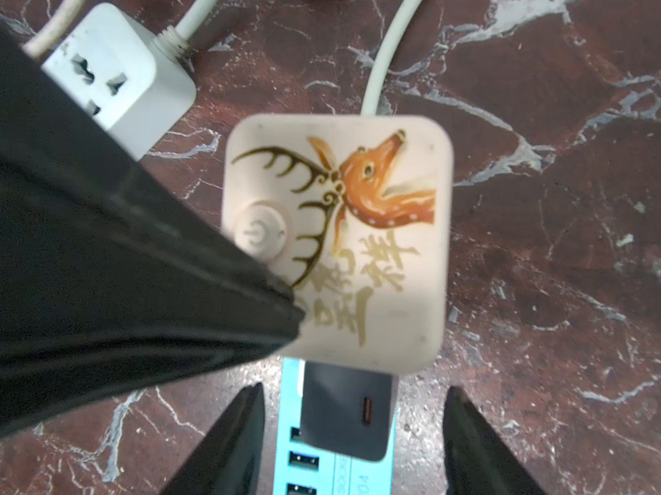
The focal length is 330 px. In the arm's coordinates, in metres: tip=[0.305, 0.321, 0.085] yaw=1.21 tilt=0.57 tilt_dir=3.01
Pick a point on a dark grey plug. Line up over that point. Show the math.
Dark grey plug: at (346, 414)
Where the gripper would land: (353, 394)
Error right in the picture ≈ -0.002 m
Error up in the picture ≈ -0.006 m
Picture right, in the arm's axes = (cos(yaw), sin(yaw)) = (cos(1.21), sin(1.21)) = (0.353, 0.936)
Picture up, in the arm's axes = (-sin(yaw), cos(yaw)) = (-0.936, 0.353)
Move = error right · picture right + error up · picture up = -0.002 · (0.353, 0.936) + (-0.006) · (-0.936, 0.353) = (0.005, -0.004) m
Target = tip + move = (0.305, 0.321) + (0.005, -0.004) = (0.310, 0.317) m
Distance to move = √(0.005² + (-0.004)²) = 0.006 m
Lined up already (within 0.02 m)? 0.006 < 0.02, so yes
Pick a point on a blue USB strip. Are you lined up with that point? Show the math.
Blue USB strip: at (328, 482)
Where the gripper would land: (353, 394)
Error right in the picture ≈ -0.016 m
Error up in the picture ≈ -0.049 m
Picture right, in the arm's axes = (cos(yaw), sin(yaw)) = (cos(1.21), sin(1.21)) = (0.353, 0.936)
Picture up, in the arm's axes = (-sin(yaw), cos(yaw)) = (-0.936, 0.353)
Move = error right · picture right + error up · picture up = -0.016 · (0.353, 0.936) + (-0.049) · (-0.936, 0.353) = (0.040, -0.032) m
Target = tip + move = (0.305, 0.321) + (0.040, -0.032) = (0.345, 0.289) m
Distance to move = √(0.040² + (-0.032)²) = 0.051 m
Lined up (within 0.02 m)? 0.051 ≥ 0.02, so no
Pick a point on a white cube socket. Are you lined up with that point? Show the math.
White cube socket: at (123, 74)
Where the gripper would land: (353, 394)
Error right in the picture ≈ -0.115 m
Error up in the picture ≈ 0.117 m
Picture right, in the arm's axes = (cos(yaw), sin(yaw)) = (cos(1.21), sin(1.21)) = (0.353, 0.936)
Picture up, in the arm's axes = (-sin(yaw), cos(yaw)) = (-0.936, 0.353)
Move = error right · picture right + error up · picture up = -0.115 · (0.353, 0.936) + 0.117 · (-0.936, 0.353) = (-0.150, -0.066) m
Target = tip + move = (0.305, 0.321) + (-0.150, -0.066) = (0.155, 0.255) m
Distance to move = √((-0.150)² + (-0.066)²) = 0.164 m
Lined up (within 0.02 m)? 0.164 ≥ 0.02, so no
